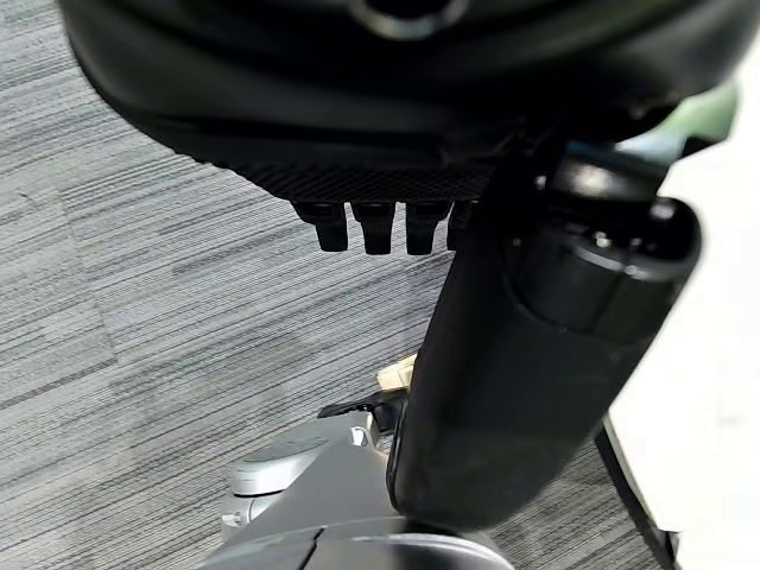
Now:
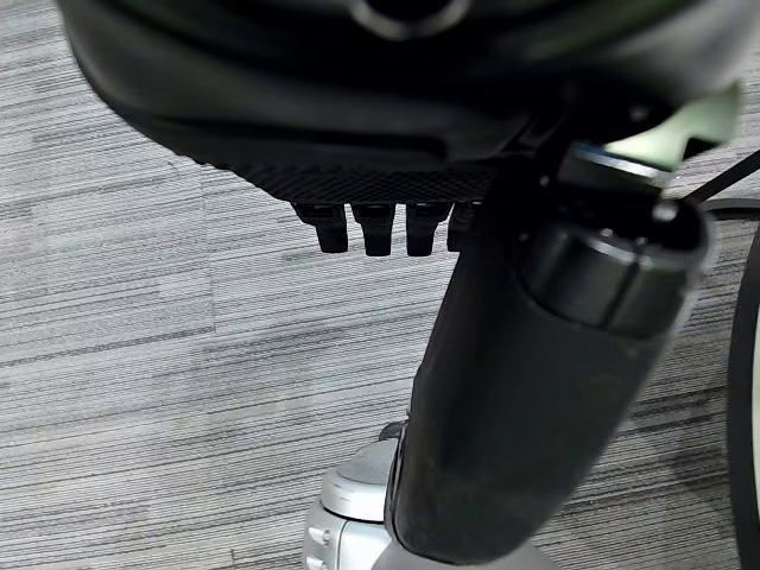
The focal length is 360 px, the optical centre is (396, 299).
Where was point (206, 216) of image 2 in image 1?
[77, 244]
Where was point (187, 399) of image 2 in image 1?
[104, 439]
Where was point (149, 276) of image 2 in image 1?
[29, 321]
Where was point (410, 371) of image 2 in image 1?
[336, 354]
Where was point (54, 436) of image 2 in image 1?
out of view
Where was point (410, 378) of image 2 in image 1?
[333, 360]
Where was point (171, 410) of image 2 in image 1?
[91, 454]
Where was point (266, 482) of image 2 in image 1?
[210, 497]
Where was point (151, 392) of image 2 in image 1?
[63, 441]
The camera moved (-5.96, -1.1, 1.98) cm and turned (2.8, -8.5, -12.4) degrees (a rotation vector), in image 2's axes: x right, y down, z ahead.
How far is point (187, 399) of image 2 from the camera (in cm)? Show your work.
Same point in image 1: (104, 439)
Lens distortion: small
Corrected for the turn = (104, 439) rotated by (-2.8, 8.5, 12.4) degrees = (158, 388)
Parallax in x = 158 - 187 = -29 px
Pixels from centre = 158 - 396 = -238 px
Depth = (focal length * move right - pixels from centre * move ahead) / parallax = (360 * (-5.96) - (-238) * 1.98) / (-29) = (-2145.6 - (-471.24)) / (-29) = -1674.36 / (-29) = 57.7 cm
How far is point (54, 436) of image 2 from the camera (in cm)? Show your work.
Same point in image 1: out of view, so can't triangulate
Depth by eye: about 56.7 cm
